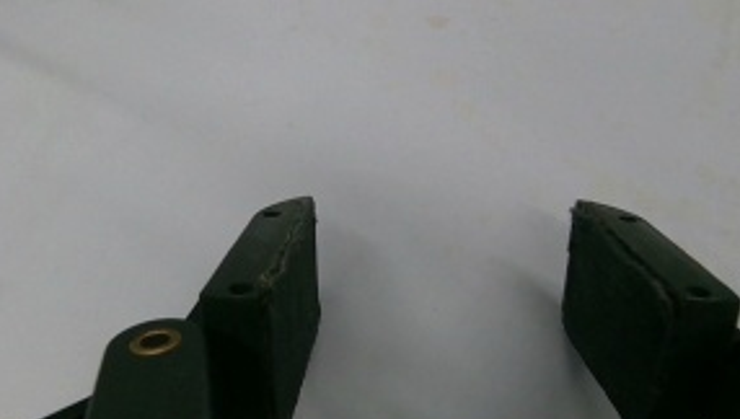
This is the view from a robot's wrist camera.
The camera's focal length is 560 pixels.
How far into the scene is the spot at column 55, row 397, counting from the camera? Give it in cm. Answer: Approximately 10.4 cm.
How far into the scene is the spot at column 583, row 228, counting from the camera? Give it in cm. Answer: Approximately 9.0 cm.
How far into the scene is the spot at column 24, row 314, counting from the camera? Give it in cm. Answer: Approximately 11.3 cm.
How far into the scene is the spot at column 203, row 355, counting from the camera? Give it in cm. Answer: Approximately 6.3 cm.
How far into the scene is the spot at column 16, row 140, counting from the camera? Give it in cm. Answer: Approximately 13.6 cm.
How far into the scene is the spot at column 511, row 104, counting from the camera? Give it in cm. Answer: Approximately 13.9 cm.
